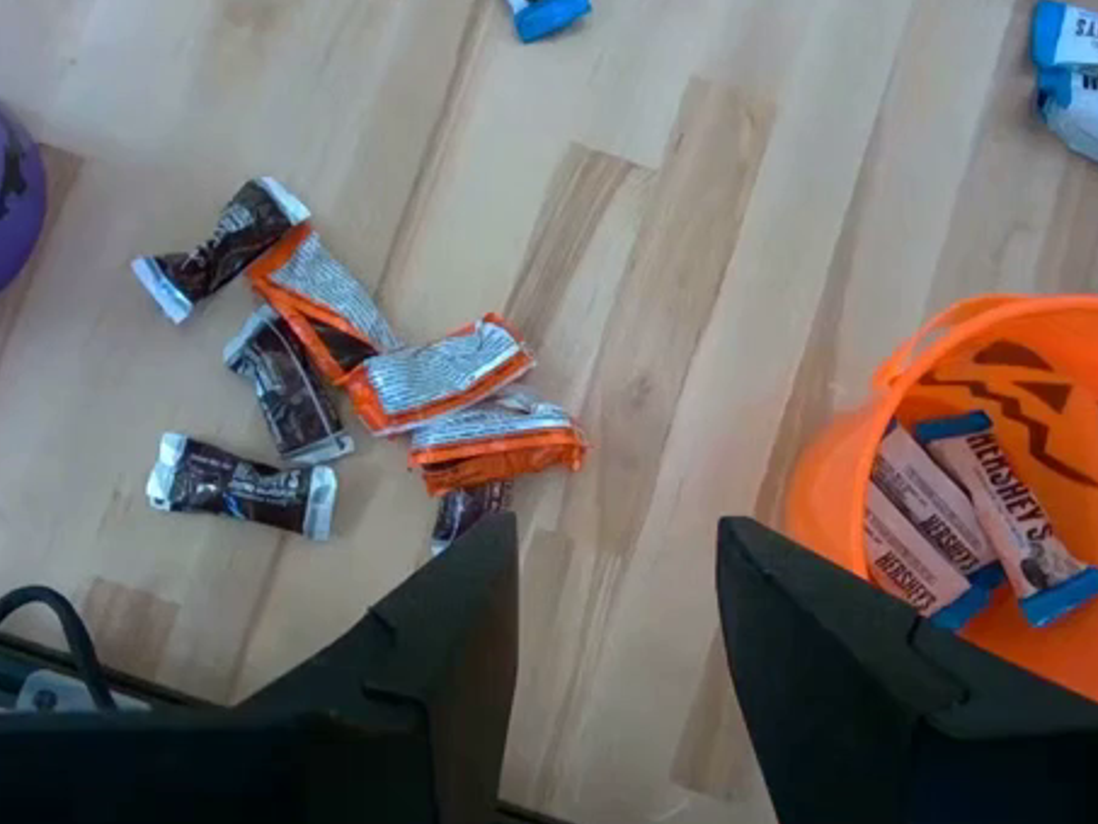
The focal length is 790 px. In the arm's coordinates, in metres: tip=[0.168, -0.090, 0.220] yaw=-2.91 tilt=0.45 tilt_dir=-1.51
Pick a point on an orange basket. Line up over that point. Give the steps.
Orange basket: pixel (856, 493)
Going straight down, the gripper lands at: (532, 506)
Error right in the image ≈ 0.089 m
Error up in the image ≈ 0.007 m
Image right, in the arm's axes = (cos(yaw), sin(yaw)) = (cos(-2.91), sin(-2.91)) = (-0.973, -0.230)
Image up, in the arm's axes = (-sin(yaw), cos(yaw)) = (0.230, -0.973)
Move = error right · image right + error up · image up = 0.089 · (-0.973, -0.230) + 0.007 · (0.230, -0.973) = (-0.085, -0.027) m
New position = tip + move = (0.168, -0.090) + (-0.085, -0.027) = (0.083, -0.117) m
Length of the move = √((-0.085)² + (-0.027)²) = 0.089 m
Lined up already (within 0.02 m)? 0.089 ≥ 0.02, so no
